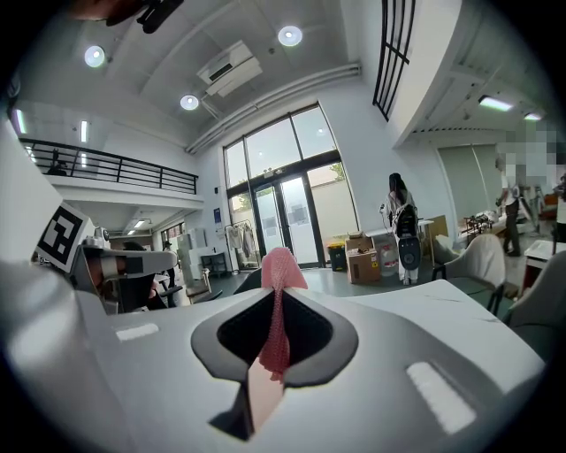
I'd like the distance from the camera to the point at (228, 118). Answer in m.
3.207
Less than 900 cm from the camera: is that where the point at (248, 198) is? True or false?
true
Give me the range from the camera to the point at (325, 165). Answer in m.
2.932
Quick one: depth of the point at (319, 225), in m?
3.032
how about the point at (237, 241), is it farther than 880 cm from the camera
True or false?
false
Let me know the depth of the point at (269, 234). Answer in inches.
140.4
